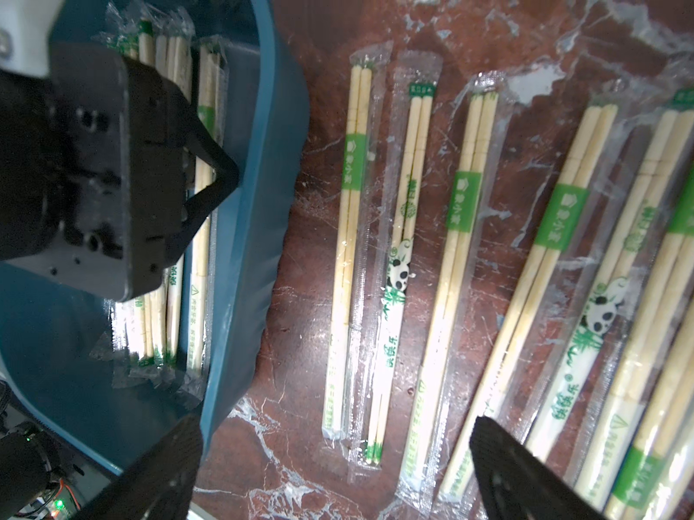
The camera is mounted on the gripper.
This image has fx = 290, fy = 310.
Input: Looking at this photo, is the surface at (121, 440) farther from the camera than the surface at (553, 203)?
Output: yes
Input: Tell me: the surface at (645, 297) or the surface at (380, 437), which is nearer the camera?
Output: surface at (645, 297)
Input: I want to know how far the surface at (221, 211) is from the camera. I need it in millimeters.
Output: 185
Input: distance from camera to the surface at (653, 407), in millimeters?
Output: 140
Input: Work out how far the surface at (237, 25) is from the camera's viewpoint. I need it in millimeters.
Output: 158
Input: The surface at (653, 407) and the surface at (380, 437): distance, in millimeters?
Output: 132
